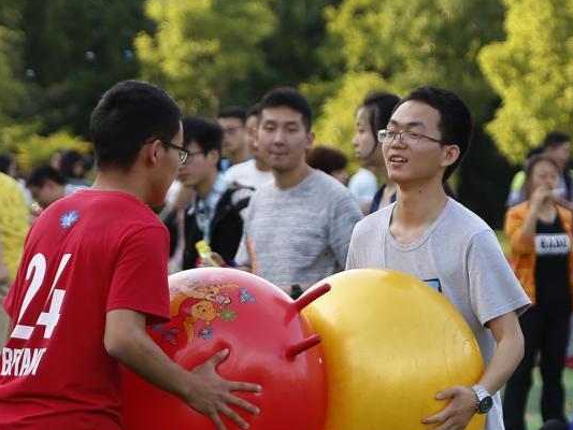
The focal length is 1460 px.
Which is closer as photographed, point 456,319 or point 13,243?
point 456,319

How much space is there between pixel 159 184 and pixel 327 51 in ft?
162

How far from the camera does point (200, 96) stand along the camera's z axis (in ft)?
169

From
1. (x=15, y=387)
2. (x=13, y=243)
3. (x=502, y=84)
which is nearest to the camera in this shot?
(x=15, y=387)

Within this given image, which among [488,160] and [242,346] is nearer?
[242,346]

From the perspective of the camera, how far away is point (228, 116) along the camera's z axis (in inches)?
466

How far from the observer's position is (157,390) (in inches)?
160

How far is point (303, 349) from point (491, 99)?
155ft

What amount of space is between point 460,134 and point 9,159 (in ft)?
36.8

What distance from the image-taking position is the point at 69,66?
55.8 metres

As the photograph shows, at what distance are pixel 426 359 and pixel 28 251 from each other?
3.89ft

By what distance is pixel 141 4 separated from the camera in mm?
58482

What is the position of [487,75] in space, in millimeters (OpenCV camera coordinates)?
(6126, -4240, 44904)

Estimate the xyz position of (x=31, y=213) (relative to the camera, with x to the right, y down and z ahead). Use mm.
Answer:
(-2271, -15, 13010)

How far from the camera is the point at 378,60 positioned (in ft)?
165

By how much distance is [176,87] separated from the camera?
5115cm

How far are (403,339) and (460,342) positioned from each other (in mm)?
198

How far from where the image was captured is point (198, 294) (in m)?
4.20

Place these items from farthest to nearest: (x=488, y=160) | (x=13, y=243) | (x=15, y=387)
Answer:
(x=488, y=160) > (x=13, y=243) > (x=15, y=387)

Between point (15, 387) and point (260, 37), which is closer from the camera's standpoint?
point (15, 387)

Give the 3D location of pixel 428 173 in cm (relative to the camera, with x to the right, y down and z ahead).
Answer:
(45, -13, 468)

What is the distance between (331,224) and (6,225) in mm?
4626

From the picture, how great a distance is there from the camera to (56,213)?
4.10m
